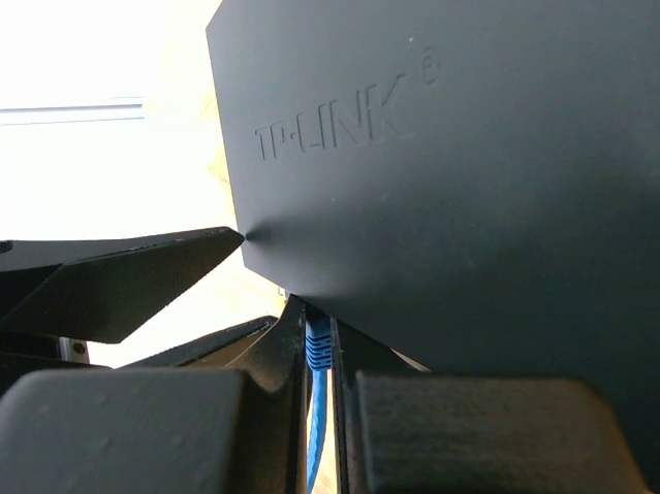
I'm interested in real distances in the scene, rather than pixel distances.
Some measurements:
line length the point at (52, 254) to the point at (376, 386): 14.1 cm
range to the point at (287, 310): 11.5 cm
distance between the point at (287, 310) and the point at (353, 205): 4.2 cm
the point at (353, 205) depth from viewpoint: 8.8 cm
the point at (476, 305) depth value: 6.3 cm
